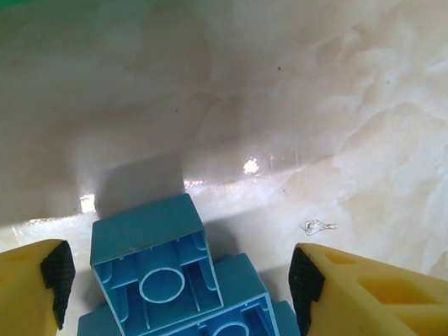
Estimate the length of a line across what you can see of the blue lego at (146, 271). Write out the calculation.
Physical size ≈ 3.2 cm
Edge pixels: (101, 286), (209, 251)
Apparent size = sqrt((209 - 101)^2 + (286 - 251)^2) = 114 px
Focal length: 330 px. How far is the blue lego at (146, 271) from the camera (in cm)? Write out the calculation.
Distance from the camera = focal length * physical size / apparent size = 330 * 3.2 / 114 = 9.3 cm
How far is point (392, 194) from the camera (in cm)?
13.1
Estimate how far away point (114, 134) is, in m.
0.100
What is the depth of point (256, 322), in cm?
11.4
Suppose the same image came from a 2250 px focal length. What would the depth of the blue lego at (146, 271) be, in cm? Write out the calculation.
Distance from the camera = focal length * physical size / apparent size = 2250 * 3.2 / 114 = 63.2 cm
